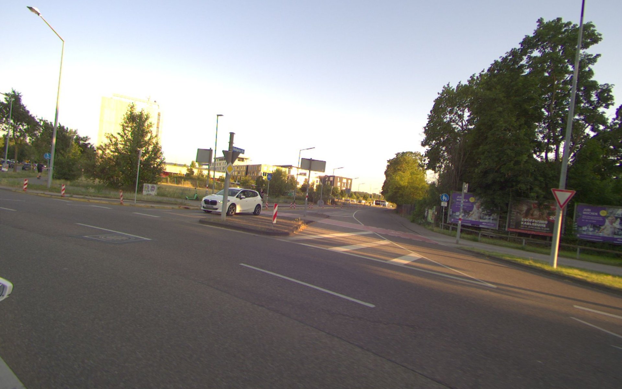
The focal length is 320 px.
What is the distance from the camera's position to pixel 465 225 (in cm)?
2674

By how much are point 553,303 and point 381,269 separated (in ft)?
12.2

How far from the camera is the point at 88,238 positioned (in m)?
7.18

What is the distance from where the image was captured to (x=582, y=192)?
24.4 m

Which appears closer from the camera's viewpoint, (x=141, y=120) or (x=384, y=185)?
(x=141, y=120)

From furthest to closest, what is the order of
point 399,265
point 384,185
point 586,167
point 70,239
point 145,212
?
point 384,185, point 586,167, point 145,212, point 399,265, point 70,239

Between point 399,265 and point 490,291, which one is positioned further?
point 399,265

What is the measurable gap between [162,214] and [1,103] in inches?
1808

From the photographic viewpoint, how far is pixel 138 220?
11.5m

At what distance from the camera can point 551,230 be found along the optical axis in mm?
24501

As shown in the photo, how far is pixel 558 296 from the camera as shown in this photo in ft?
25.6

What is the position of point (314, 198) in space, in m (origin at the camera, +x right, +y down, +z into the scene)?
(0.38, -0.88, 64.64)

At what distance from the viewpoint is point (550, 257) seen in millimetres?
17019

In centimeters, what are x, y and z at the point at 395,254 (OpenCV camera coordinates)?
(293, 175, 1130)

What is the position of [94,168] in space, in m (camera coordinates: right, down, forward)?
(-19.97, -3.10, 29.30)

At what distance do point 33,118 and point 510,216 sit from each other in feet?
196

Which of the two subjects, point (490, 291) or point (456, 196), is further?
point (456, 196)

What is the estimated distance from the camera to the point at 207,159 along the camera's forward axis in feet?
85.3

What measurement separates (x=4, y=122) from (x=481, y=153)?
5862cm

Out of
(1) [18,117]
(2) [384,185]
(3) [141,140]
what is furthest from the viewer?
(2) [384,185]

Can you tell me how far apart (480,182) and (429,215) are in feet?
23.3

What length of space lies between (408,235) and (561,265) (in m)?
8.05

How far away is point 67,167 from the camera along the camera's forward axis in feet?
109
